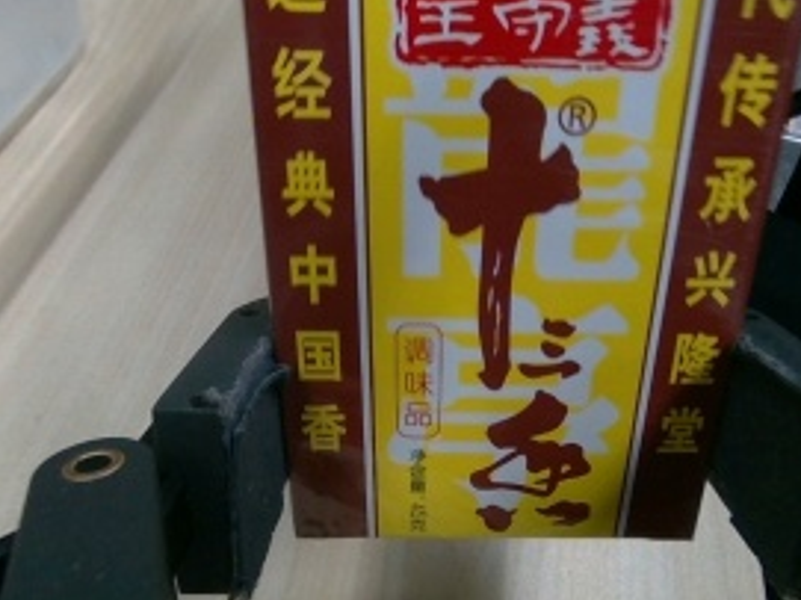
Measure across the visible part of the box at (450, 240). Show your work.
Actual size ≈ 5.6 cm
Edges: (267, 240), (755, 240)
Size in pixels = 755 - 267 = 488 px
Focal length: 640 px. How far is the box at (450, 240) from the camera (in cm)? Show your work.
Distance from the camera = focal length * actual size / size in pixels = 640 * 5.6 / 488 = 7.3 cm
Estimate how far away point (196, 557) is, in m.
0.07
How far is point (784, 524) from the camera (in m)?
0.07
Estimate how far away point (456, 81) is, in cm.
6.7
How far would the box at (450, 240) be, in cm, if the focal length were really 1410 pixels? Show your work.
Distance from the camera = focal length * actual size / size in pixels = 1410 * 5.6 / 488 = 16.2 cm
